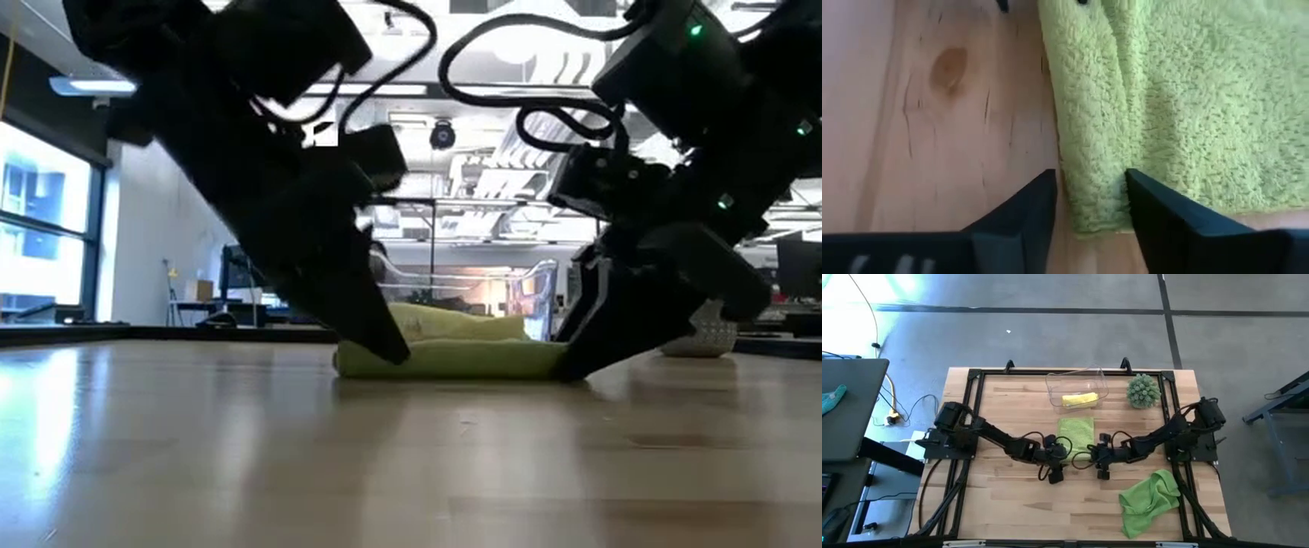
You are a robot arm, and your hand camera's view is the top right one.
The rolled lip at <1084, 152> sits 0.6 inches from the gripper's fingertips.
